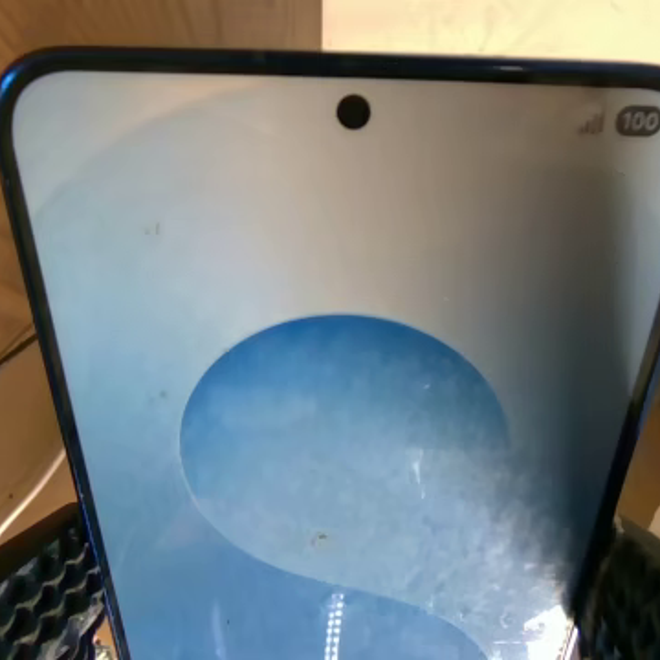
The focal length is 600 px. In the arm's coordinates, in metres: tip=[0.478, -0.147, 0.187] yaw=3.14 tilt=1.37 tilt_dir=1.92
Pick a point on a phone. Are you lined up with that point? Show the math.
Phone: at (356, 244)
Spot straight below the gripper: (345, 541)
Error right in the picture ≈ 0.039 m
Error up in the picture ≈ 0.023 m
Picture right, in the arm's axes = (cos(yaw), sin(yaw)) = (cos(3.14), sin(3.14)) = (-1.000, 0.002)
Picture up, in the arm's axes = (-sin(yaw), cos(yaw)) = (-0.002, -1.000)
Move = error right · picture right + error up · picture up = 0.039 · (-1.000, 0.002) + 0.023 · (-0.002, -1.000) = (-0.039, -0.023) m
Target = tip + move = (0.478, -0.147) + (-0.039, -0.023) = (0.439, -0.170) m
Distance to move = √((-0.039)² + (-0.023)²) = 0.045 m
Lined up (within 0.02 m)? 0.045 ≥ 0.02, so no
